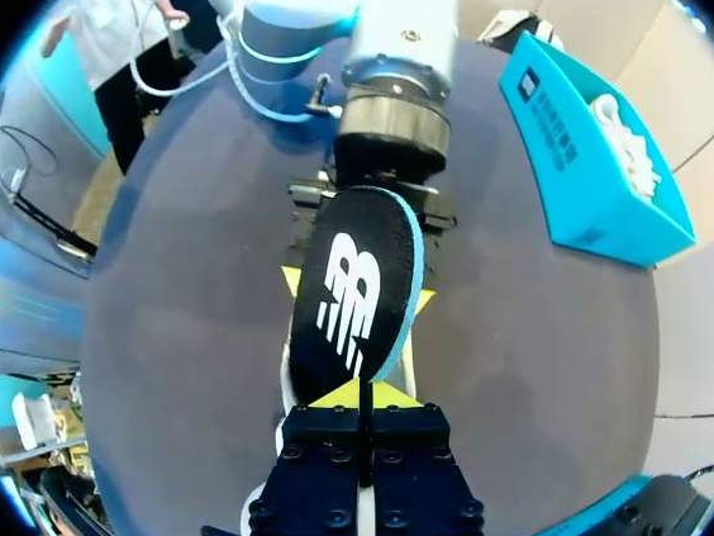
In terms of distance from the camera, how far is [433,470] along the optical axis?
0.057 metres

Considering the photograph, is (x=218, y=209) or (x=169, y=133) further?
(x=169, y=133)

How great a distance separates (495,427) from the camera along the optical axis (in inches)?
8.27

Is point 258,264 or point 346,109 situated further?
point 258,264

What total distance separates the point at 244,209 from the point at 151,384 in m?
0.230

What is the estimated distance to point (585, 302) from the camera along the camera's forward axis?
0.253m

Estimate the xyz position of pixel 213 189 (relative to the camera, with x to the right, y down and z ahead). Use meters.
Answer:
(-0.177, -0.098, 0.285)

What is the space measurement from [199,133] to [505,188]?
444 millimetres

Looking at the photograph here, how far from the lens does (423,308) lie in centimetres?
24.8

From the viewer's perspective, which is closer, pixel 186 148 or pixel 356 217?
pixel 356 217

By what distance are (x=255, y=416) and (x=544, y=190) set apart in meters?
0.439

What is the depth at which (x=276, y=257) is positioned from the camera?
0.852ft

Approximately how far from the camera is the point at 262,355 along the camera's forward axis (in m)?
0.230

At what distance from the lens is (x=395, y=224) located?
101 mm

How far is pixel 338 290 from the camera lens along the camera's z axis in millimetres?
120

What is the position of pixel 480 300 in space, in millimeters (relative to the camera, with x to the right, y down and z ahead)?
(126, 33, 251)

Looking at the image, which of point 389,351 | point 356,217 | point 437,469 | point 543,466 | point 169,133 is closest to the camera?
point 437,469

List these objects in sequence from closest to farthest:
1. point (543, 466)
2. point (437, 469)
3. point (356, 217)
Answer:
point (437, 469), point (356, 217), point (543, 466)

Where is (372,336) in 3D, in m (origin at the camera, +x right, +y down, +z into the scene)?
(0.006, 0.027, 0.102)

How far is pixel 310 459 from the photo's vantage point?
63 mm

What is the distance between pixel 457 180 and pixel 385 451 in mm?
303

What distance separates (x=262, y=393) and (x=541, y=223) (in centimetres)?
37.8

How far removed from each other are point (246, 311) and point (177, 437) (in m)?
0.171
